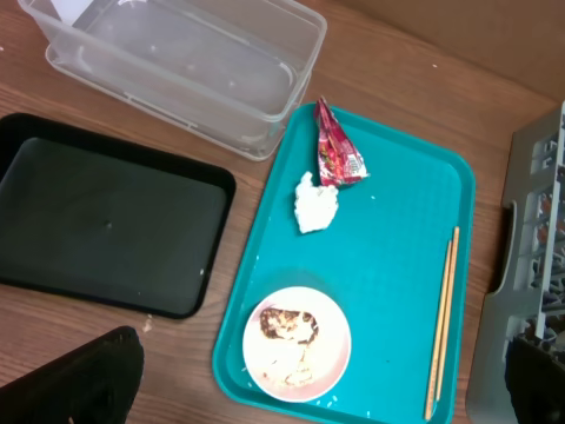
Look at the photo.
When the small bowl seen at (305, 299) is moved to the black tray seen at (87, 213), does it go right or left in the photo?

left

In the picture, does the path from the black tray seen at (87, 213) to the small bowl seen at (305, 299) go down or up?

down

